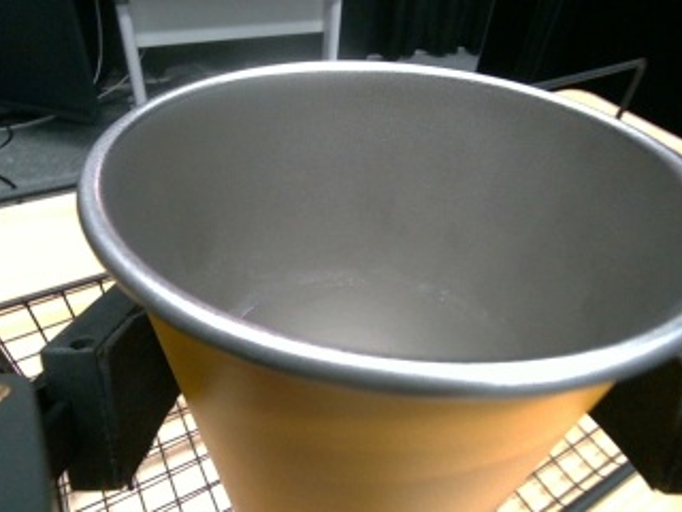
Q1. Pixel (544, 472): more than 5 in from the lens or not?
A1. yes

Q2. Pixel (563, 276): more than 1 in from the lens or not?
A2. yes

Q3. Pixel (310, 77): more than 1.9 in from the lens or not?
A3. yes

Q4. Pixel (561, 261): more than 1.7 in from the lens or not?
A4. yes

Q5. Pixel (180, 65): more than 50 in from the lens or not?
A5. yes

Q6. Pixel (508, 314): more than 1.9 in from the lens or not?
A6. yes

